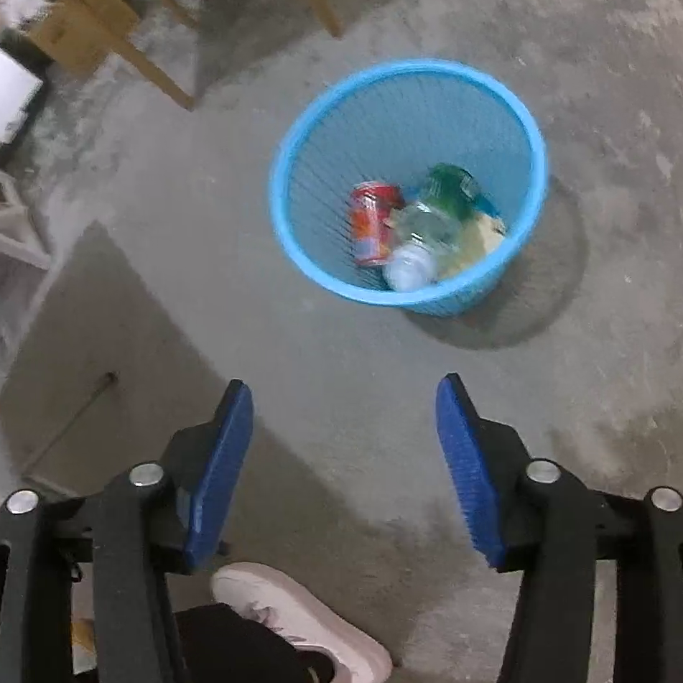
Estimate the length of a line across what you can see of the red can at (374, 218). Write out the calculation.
True span ≈ 10.3 cm
Edges: (372, 267), (377, 180)
Span in the image = sqrt((377 - 372)^2 + (267 - 180)^2) = 87 px
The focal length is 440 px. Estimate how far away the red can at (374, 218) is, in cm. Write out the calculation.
Depth = focal length * true span / span in the image = 440 * 10.3 / 87 = 52.1 cm
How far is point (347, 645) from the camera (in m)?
0.397
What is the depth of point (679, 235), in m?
0.447
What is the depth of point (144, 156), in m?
0.872
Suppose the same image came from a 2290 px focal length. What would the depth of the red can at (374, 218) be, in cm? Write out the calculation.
Depth = focal length * true span / span in the image = 2290 * 10.3 / 87 = 271.1 cm
